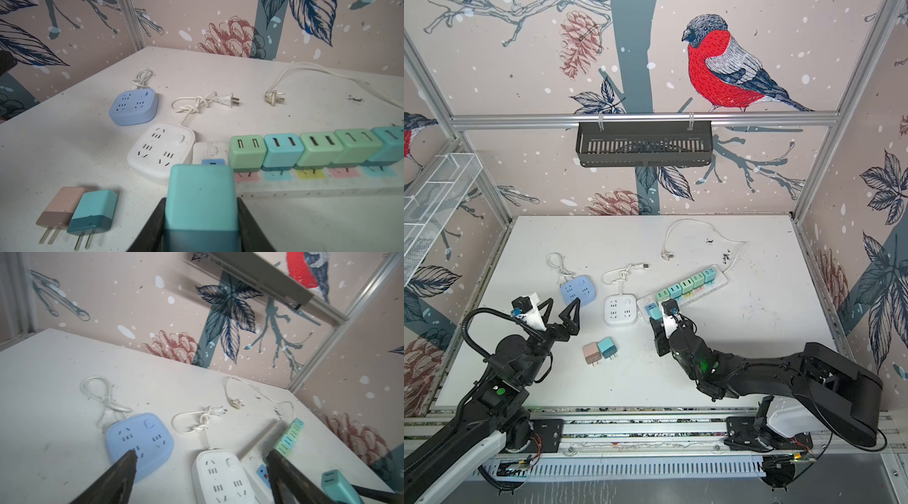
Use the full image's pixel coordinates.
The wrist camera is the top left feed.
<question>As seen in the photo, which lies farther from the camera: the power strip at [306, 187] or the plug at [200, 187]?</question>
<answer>the power strip</answer>
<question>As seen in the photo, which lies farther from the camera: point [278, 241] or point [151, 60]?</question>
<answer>point [151, 60]</answer>
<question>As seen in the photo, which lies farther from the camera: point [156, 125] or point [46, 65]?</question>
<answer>point [46, 65]</answer>
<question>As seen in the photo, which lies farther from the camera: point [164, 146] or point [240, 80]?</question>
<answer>point [240, 80]</answer>
